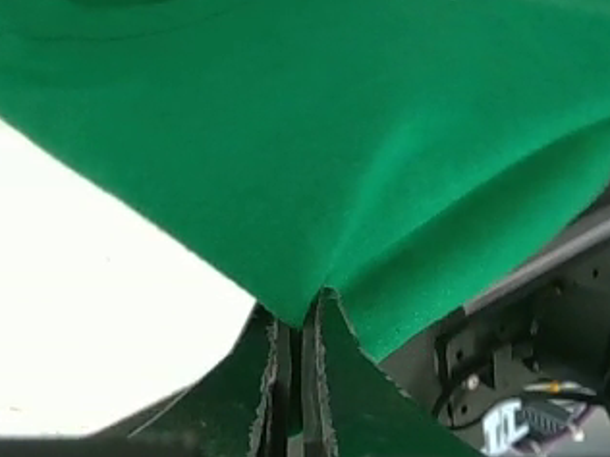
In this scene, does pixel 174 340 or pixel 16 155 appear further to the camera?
pixel 174 340

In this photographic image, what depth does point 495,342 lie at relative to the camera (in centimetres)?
48.5

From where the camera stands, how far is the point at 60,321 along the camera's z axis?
1.051 feet

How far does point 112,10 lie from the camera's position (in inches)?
10.28

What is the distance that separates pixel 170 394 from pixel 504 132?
238 mm

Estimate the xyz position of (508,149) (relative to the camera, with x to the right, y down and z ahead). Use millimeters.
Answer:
(47, -18, 174)

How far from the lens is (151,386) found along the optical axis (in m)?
0.354

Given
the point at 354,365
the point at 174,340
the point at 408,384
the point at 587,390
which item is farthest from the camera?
the point at 587,390

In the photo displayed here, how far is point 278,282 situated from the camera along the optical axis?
13.6cm

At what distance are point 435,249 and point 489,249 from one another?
17mm

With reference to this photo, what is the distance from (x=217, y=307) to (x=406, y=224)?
0.217 m

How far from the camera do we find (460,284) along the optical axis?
7.19 inches

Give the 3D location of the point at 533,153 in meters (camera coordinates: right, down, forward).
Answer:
(0.057, -0.019, 0.189)

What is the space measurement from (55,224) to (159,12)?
10.5 centimetres

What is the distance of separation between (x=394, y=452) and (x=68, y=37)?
0.205 meters

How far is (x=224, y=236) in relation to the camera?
5.80 inches

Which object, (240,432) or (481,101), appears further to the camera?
(481,101)

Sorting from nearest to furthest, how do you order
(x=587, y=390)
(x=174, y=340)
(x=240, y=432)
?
(x=240, y=432)
(x=174, y=340)
(x=587, y=390)

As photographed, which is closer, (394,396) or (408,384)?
(394,396)

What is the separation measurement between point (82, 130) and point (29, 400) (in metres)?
0.170

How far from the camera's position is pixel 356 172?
0.510 feet

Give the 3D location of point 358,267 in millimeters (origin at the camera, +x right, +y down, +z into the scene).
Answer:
(11, 8, 160)

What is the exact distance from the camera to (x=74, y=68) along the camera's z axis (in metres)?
0.224
